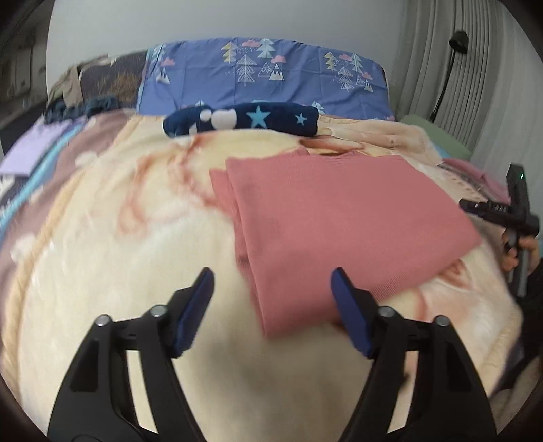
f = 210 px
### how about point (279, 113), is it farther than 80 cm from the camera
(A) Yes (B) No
(B) No

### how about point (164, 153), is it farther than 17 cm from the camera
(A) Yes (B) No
(A) Yes

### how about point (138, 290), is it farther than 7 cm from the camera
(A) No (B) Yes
(B) Yes

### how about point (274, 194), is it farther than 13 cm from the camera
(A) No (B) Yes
(B) Yes

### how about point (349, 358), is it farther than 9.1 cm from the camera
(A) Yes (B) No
(A) Yes

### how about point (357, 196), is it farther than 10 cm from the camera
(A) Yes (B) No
(A) Yes

